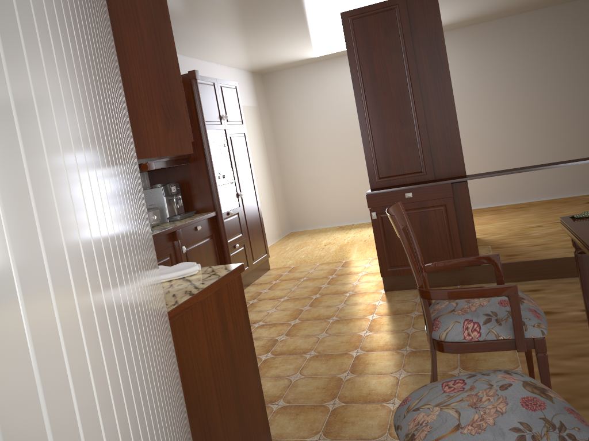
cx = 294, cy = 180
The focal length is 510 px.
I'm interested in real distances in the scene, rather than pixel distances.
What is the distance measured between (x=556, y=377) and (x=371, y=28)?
2.67 m

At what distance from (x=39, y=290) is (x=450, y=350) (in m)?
1.60

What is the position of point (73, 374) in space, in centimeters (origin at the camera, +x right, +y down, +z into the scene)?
(-12, 11, 28)

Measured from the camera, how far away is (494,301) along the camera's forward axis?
5.49 feet

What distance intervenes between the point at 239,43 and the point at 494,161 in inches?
149

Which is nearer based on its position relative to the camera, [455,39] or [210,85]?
[210,85]

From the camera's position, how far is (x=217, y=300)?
173 centimetres

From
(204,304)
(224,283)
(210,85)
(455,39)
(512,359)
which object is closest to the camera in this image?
(204,304)

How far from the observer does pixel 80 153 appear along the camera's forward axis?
0.45 metres

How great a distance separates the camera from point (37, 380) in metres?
0.22

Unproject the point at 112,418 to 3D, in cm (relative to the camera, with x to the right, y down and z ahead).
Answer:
(-13, 17, 37)

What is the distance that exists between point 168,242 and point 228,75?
11.0 ft

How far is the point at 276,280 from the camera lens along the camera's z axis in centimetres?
494

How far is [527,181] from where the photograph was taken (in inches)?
267

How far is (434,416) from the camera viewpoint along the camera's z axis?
110 centimetres

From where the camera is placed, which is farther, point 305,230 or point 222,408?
point 305,230

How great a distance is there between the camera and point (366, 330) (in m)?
3.23

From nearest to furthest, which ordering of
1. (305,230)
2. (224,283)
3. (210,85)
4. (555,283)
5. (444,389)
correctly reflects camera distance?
(444,389) → (224,283) → (555,283) → (210,85) → (305,230)

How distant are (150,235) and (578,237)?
1389mm

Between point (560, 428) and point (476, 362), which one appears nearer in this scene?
point (560, 428)

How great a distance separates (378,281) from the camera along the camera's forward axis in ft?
14.0

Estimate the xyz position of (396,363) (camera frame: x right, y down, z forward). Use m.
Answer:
(0.54, 0.97, 2.69)

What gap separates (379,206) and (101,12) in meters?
3.04
